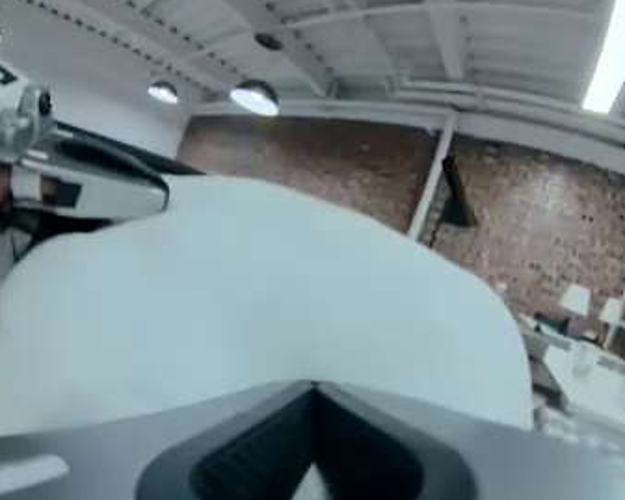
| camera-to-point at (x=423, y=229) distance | 285 cm. |
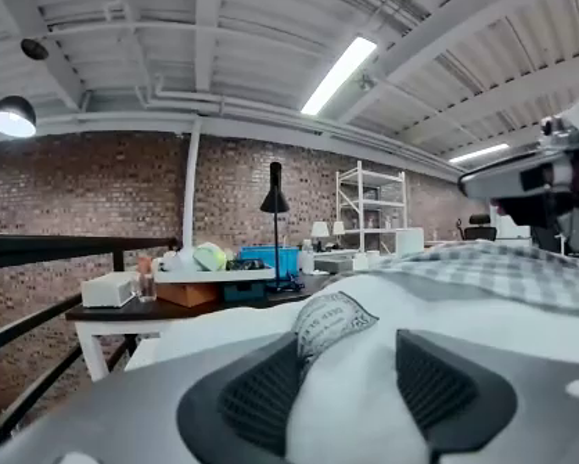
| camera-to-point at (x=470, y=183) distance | 15 cm. |
